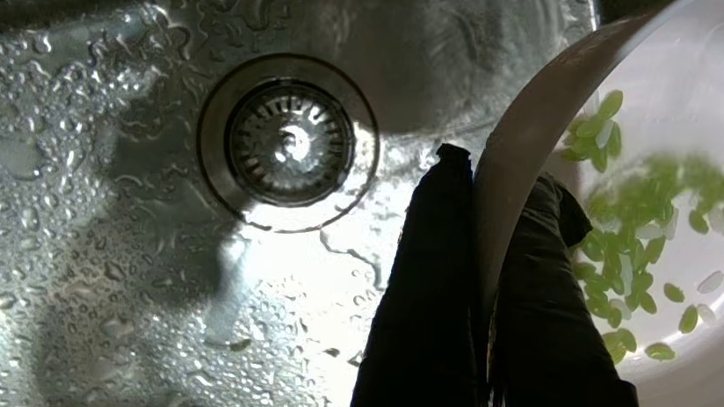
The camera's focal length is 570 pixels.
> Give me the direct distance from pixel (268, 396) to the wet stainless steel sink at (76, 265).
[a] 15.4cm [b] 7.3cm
a
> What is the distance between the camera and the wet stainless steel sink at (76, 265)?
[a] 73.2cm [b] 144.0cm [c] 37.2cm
c
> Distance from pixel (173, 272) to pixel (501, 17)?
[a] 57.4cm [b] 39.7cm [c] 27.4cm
c
